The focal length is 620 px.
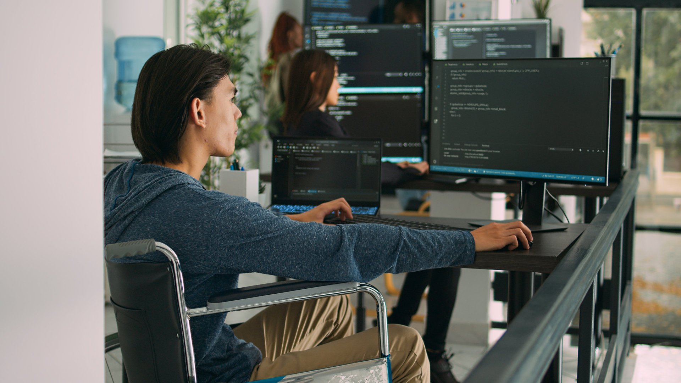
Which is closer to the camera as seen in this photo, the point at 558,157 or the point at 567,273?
the point at 567,273

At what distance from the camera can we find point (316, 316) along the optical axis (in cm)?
157

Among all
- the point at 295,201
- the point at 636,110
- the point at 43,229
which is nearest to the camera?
the point at 43,229

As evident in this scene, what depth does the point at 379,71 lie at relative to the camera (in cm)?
286

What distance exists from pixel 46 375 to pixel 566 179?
4.36ft

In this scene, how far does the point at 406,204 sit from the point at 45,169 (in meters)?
4.16

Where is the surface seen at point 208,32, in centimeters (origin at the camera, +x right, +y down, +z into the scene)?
(-78, -94, 369)

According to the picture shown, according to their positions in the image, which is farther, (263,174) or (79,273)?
(263,174)

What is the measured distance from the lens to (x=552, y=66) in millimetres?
1626

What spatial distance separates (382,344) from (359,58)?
78.6 inches

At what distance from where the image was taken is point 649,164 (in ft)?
18.2

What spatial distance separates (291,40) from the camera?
4.30 meters

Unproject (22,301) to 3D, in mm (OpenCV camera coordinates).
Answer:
(-345, 119, 677)

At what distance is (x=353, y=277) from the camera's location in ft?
3.76

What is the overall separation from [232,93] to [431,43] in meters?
1.89

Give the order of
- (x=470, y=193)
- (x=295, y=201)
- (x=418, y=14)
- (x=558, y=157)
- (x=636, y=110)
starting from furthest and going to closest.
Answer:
(x=636, y=110)
(x=418, y=14)
(x=470, y=193)
(x=295, y=201)
(x=558, y=157)

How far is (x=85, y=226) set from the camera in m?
0.76

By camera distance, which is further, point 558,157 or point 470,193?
point 470,193

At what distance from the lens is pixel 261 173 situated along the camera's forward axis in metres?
2.66

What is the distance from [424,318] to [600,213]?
76.9 inches

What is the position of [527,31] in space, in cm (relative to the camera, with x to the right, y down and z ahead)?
(85, -73, 283)

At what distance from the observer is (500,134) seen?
1.74 metres

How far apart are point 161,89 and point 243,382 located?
0.60 metres
